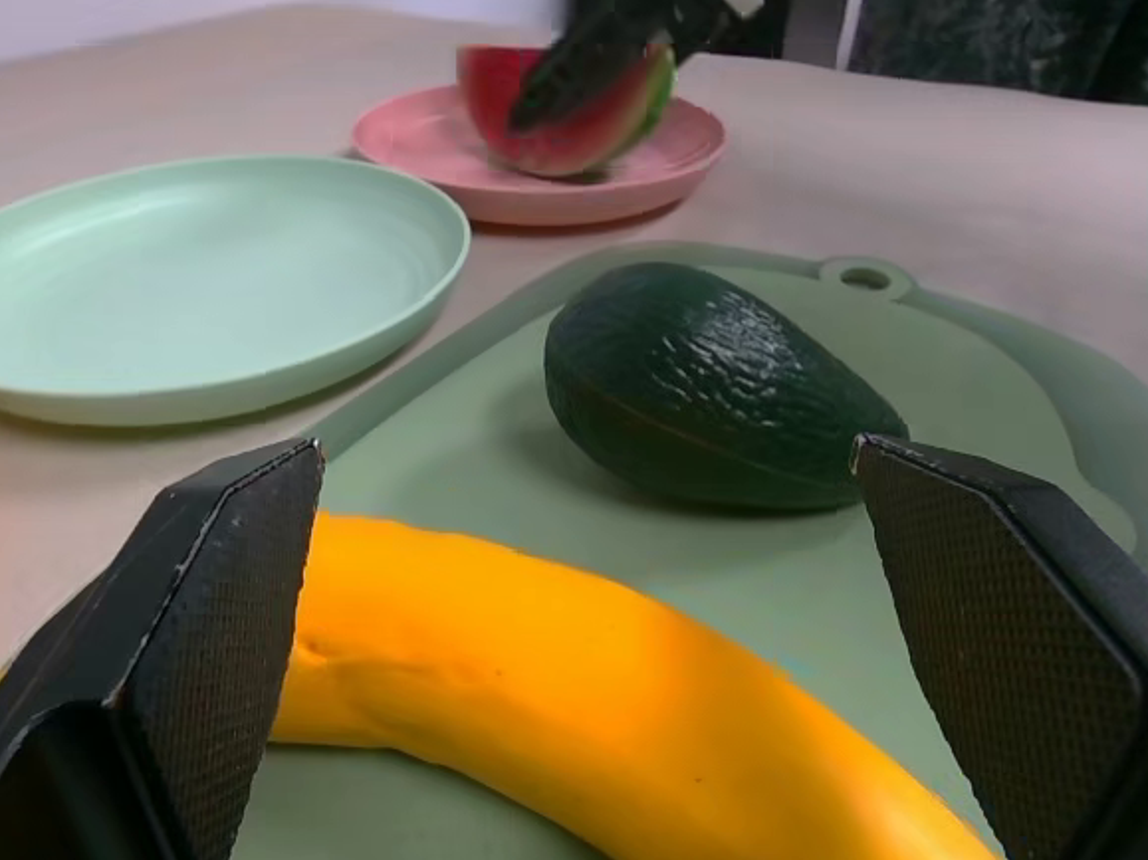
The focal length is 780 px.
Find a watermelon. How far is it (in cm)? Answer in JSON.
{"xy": [579, 145], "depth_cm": 36.5}
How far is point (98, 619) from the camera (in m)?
0.061
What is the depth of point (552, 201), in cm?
33.9
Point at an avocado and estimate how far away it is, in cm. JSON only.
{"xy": [685, 383], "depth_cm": 17.7}
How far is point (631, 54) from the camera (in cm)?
32.3
